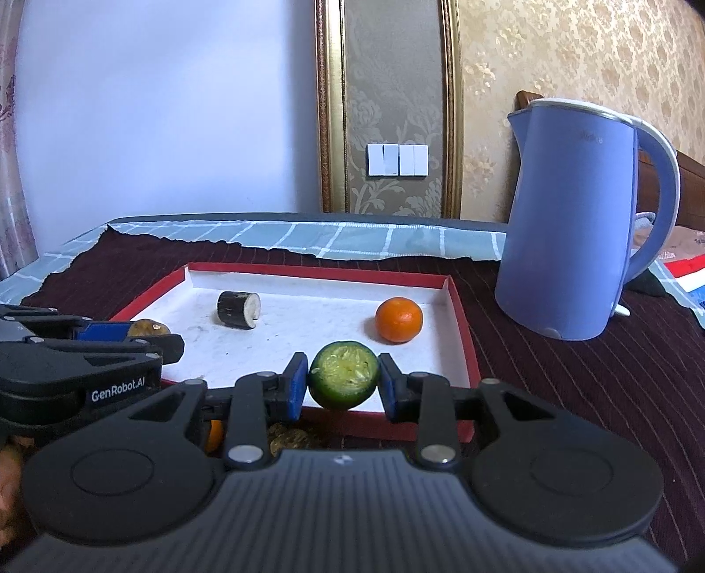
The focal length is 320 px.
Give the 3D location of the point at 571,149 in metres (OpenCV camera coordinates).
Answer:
(0.201, -0.114, 0.220)

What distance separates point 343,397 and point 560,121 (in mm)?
285

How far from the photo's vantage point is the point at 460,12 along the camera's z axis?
714 mm

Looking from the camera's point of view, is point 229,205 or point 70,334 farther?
point 229,205

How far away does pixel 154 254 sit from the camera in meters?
0.51

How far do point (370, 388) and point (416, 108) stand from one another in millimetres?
876

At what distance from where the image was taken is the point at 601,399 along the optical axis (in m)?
0.19

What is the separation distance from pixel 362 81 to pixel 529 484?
92.4cm

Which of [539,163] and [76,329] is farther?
[539,163]

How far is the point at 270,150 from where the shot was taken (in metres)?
0.92

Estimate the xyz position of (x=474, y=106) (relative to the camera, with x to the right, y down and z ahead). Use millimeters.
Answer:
(408, -530, 850)

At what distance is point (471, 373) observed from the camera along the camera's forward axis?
0.21 meters

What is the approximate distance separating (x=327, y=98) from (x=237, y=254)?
0.53m

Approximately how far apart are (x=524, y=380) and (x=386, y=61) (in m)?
0.85

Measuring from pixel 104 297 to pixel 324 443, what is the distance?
15.32 inches

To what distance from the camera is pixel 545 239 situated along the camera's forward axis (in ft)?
0.88

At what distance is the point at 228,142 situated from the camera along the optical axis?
2.942 ft

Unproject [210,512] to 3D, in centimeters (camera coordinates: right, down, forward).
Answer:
(-2.1, 3.7, 3.9)

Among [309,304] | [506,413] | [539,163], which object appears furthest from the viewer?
[309,304]

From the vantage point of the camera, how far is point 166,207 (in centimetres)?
96.5

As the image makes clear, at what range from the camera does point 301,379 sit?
11.8 cm

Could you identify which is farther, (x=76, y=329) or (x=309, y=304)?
(x=309, y=304)

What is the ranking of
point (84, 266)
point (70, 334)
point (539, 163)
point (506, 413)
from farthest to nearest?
1. point (84, 266)
2. point (539, 163)
3. point (70, 334)
4. point (506, 413)
